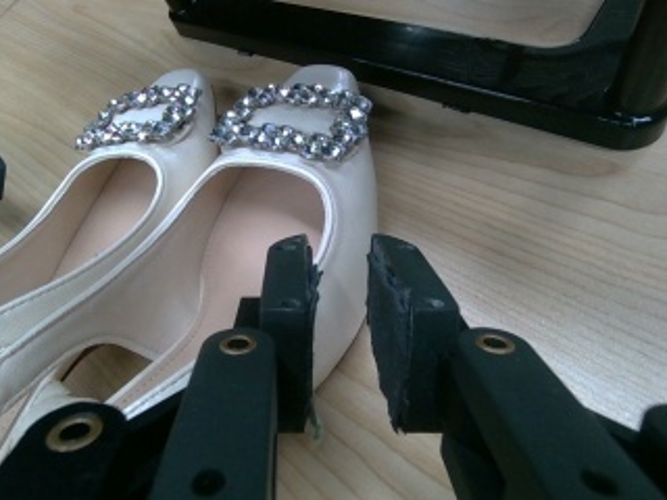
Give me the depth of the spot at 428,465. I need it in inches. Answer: 5.6 inches
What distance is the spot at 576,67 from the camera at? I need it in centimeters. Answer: 17.5 centimeters
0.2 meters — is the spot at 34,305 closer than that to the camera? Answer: yep
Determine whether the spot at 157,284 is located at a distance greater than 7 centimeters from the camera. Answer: yep
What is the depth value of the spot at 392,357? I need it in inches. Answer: 3.3 inches
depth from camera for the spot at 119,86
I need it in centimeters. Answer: 28.0 centimeters
